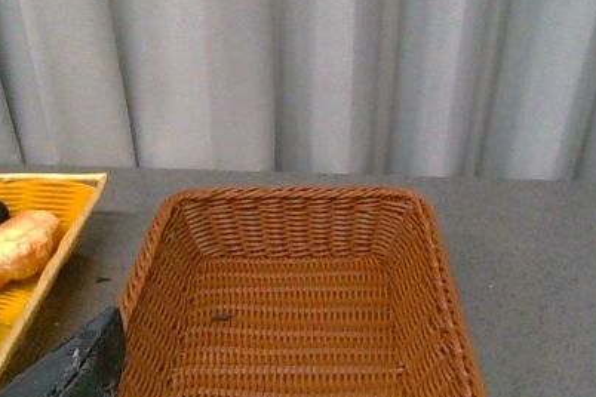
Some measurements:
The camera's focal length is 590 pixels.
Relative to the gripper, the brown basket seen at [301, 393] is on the left.
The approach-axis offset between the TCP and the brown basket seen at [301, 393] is 21.0 cm.
